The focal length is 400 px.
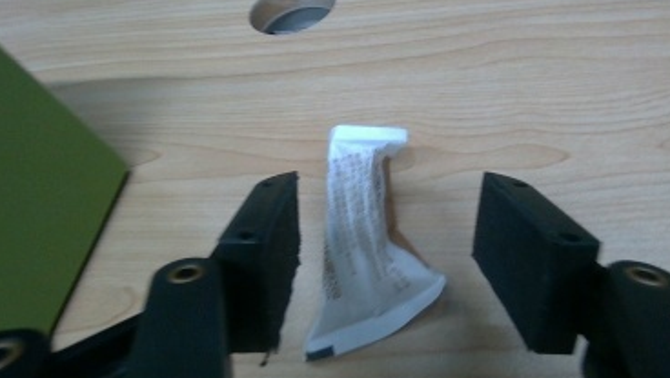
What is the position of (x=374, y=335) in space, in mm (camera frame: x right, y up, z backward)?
(11, -42, -113)

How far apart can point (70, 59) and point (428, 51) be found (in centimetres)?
21.0

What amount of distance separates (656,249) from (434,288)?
0.066 meters

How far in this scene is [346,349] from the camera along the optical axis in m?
0.112

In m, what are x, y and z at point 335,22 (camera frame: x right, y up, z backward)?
(0.001, 0.086, -0.204)

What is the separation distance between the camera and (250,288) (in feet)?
0.241

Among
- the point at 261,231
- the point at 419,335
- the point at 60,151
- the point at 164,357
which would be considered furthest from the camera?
the point at 60,151

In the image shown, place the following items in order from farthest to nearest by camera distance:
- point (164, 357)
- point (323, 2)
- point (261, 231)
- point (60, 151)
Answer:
point (323, 2) > point (60, 151) > point (261, 231) > point (164, 357)

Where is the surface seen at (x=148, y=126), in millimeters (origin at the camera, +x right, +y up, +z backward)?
(-88, 30, -189)

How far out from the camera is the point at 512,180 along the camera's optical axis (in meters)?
0.092

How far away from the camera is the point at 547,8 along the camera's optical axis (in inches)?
6.97

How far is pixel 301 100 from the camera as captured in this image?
17.7cm

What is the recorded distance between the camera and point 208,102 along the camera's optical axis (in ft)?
0.621

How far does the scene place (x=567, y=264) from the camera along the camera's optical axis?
6.8 centimetres

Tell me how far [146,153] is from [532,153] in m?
0.160

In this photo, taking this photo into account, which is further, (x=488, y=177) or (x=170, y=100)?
(x=170, y=100)

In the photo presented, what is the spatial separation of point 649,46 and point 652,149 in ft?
0.177

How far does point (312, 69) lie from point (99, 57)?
0.447 ft

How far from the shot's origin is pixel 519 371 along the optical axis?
102 millimetres

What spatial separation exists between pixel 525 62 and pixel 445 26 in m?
0.043

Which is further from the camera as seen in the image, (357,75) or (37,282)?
(357,75)

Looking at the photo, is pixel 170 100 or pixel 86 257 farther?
pixel 170 100

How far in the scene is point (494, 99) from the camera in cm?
15.5
